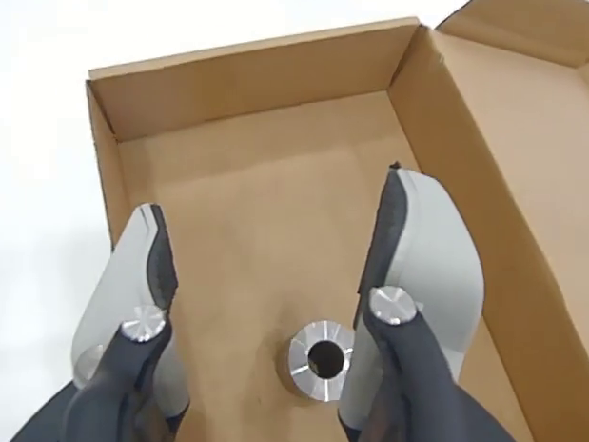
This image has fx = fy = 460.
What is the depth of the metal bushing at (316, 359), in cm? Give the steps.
True span ~ 3.7 cm
Edge pixels: (306, 396), (327, 320)
Span in pixels = sqrt((327 - 306)**2 + (396 - 320)**2) = 79 px
Distance = focal length * true span / span in pixels = 460 * 3.7 / 79 = 21.5 cm
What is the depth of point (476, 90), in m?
0.279
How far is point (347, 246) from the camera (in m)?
0.294
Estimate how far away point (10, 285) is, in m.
0.269
